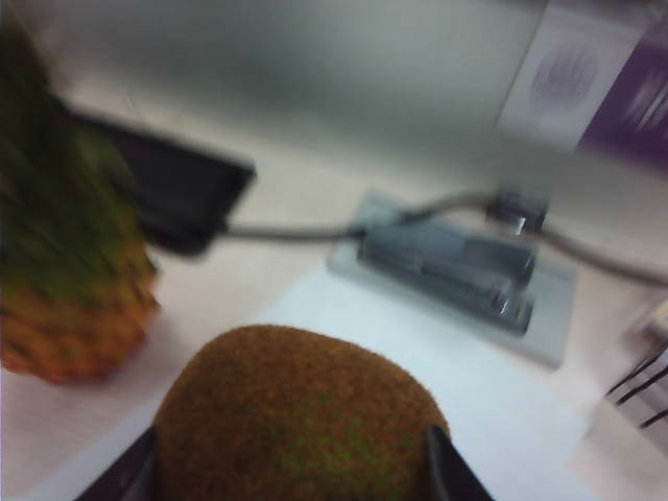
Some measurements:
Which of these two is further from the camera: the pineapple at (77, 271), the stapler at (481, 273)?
stapler
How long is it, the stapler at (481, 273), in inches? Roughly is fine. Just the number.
5
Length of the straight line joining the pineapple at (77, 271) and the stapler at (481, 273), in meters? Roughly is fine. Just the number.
0.25
